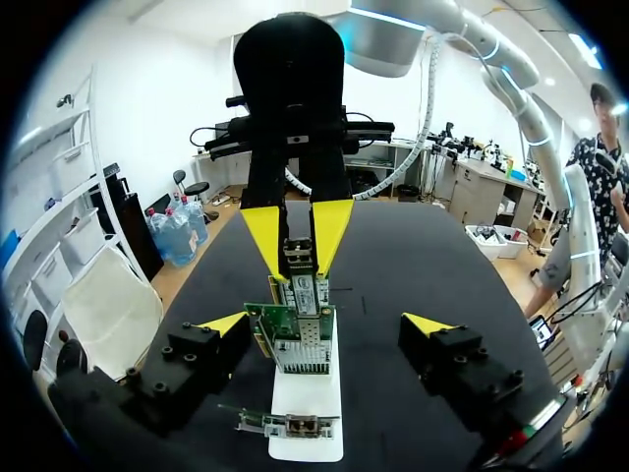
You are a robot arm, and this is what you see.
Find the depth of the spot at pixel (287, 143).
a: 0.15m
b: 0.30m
a
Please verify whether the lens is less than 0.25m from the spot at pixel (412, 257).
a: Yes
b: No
b
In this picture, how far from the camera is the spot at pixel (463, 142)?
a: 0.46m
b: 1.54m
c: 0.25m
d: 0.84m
b
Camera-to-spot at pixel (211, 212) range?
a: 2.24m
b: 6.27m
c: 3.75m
a
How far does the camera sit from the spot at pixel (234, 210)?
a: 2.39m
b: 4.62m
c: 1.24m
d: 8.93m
a
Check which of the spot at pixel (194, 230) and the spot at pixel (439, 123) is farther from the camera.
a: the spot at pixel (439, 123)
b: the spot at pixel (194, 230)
a
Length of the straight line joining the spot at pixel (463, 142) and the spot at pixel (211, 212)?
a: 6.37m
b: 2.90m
b
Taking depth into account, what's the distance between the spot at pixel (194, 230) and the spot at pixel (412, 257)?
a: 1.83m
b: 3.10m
a
